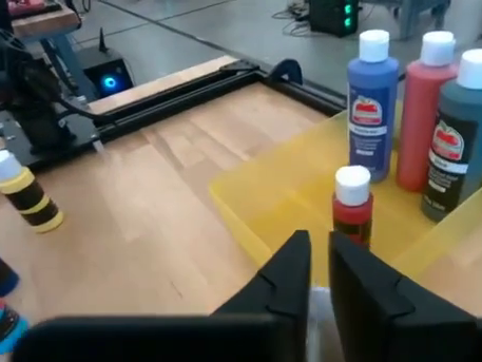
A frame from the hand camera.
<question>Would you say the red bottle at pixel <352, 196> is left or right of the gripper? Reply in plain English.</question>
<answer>With the gripper as reference, the red bottle at pixel <352, 196> sits to the right.</answer>
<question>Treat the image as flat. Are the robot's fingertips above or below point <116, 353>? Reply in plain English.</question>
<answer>In the image, the robot's fingertips are above point <116, 353>.</answer>
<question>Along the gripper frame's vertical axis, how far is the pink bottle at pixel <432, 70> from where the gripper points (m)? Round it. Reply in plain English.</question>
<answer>The up/down move of the end effector in its own frame that lines it up with the pink bottle at pixel <432, 70> is 0.05 m up.</answer>
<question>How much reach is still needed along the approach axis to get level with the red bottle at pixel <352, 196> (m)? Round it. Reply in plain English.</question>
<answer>Counting only the direction the gripper points, the red bottle at pixel <352, 196> is ahead of the jaw tips by 0.15 m.</answer>
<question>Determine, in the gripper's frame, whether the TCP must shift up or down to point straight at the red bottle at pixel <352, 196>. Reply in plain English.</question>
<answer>In the end effector's frame, the vertical direction toward the red bottle at pixel <352, 196> is down.</answer>
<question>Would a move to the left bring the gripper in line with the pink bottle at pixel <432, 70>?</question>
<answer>no</answer>
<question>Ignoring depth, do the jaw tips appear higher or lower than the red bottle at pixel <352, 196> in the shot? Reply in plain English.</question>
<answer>In the shot, the jaw tips appear lower than the red bottle at pixel <352, 196>.</answer>
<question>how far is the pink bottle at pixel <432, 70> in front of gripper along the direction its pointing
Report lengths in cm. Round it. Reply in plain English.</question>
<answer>To be level with the pink bottle at pixel <432, 70>, the gripper must still advance 23 cm.</answer>
